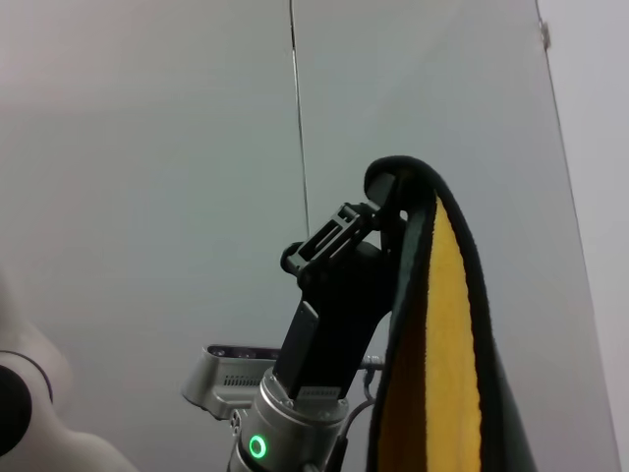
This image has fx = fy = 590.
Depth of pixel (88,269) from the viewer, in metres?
0.691

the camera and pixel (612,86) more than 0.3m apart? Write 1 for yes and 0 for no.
1

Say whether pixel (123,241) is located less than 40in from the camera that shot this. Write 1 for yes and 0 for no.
1

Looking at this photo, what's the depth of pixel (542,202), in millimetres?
824

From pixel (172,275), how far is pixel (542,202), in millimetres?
503

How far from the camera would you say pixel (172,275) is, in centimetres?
70.6

